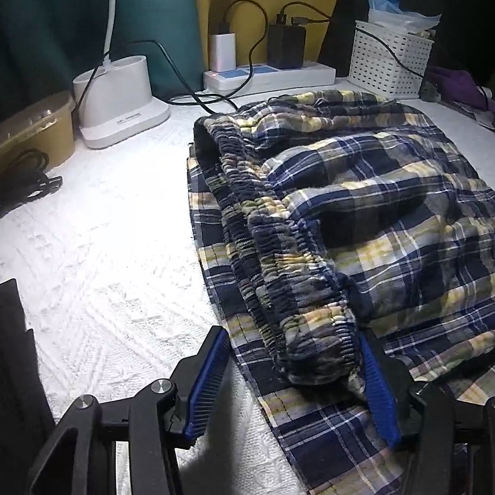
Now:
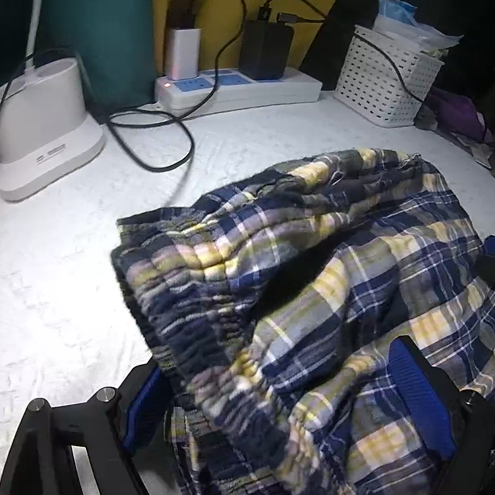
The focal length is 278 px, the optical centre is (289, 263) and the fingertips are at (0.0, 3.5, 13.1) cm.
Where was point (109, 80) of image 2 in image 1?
[168, 73]
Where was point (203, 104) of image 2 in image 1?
[243, 87]
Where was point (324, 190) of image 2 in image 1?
[312, 105]
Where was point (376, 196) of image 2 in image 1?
[357, 117]
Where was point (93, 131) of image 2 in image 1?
[161, 105]
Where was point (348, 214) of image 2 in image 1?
[332, 120]
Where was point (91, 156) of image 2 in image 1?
[161, 120]
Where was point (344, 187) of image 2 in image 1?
[327, 106]
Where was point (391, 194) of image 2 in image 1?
[374, 121]
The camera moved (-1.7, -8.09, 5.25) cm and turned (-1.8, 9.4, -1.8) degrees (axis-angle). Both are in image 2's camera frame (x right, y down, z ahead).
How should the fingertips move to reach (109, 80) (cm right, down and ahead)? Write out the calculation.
Match in image 1: (168, 73)
Lens distortion: too large to triangulate
Depth ≈ 16.5 cm
Right of the camera ≈ -15.9 cm
Down from the camera ≈ -16.0 cm
From the fingertips = (right, down, depth) - fingertips = (-15.9, -16.0, 16.5) - (0.0, 3.5, 13.1) = (-15.9, -19.5, 3.4) cm
Is that point where the fingertips would close? no
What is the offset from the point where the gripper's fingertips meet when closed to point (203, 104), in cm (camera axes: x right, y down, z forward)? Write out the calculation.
Match in image 1: (243, 87)
Lens distortion: too large to triangulate
Depth ≈ 21.6 cm
Right of the camera ≈ -8.0 cm
Down from the camera ≈ -14.5 cm
From the fingertips = (right, down, depth) - fingertips = (-8.0, -14.5, 21.6) - (0.0, 3.5, 13.1) = (-8.0, -18.0, 8.5) cm
Is that point where the fingertips would close? no
